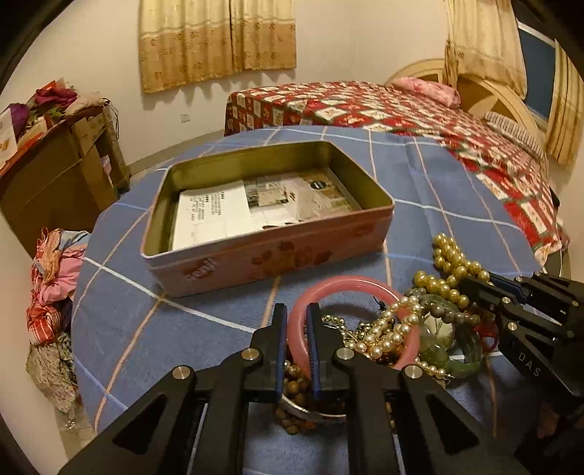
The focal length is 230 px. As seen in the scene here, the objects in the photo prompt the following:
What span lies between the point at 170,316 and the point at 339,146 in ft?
1.157

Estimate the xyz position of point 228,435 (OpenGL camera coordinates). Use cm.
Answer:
(-1.6, -4.5, -4.0)

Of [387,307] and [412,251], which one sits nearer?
[387,307]

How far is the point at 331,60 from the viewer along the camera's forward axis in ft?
6.283

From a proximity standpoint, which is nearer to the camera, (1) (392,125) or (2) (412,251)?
(2) (412,251)

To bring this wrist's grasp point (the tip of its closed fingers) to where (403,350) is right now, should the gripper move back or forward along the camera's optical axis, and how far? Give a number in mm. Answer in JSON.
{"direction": "back", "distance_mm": 30}

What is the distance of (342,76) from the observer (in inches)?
83.98

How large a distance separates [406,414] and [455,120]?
1.376m

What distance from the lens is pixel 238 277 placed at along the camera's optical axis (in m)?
0.163

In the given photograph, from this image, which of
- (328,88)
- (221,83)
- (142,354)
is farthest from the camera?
(221,83)

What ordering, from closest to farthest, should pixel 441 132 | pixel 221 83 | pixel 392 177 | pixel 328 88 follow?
pixel 392 177 < pixel 441 132 < pixel 328 88 < pixel 221 83

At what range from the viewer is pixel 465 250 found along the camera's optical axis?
0.193 m

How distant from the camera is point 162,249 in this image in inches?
6.88

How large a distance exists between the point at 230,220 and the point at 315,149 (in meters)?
0.142

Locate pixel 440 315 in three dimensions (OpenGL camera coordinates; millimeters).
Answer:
(96, -42, -121)

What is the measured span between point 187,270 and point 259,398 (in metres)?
0.108

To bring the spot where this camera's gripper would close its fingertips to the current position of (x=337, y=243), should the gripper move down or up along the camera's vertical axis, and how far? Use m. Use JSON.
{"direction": "up", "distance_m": 0.041}

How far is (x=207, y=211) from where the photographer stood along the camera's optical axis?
0.231 m

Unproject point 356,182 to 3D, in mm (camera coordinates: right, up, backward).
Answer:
(65, 73, -224)

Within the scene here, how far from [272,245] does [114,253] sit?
177mm

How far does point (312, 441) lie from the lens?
9.2cm

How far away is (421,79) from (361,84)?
958 mm

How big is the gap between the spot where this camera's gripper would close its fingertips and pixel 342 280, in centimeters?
3.6

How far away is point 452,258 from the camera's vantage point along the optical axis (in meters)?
0.164

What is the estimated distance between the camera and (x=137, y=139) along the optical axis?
150.0 cm

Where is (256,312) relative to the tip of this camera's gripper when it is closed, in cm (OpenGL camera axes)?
(-2.7, -0.9, -2.4)
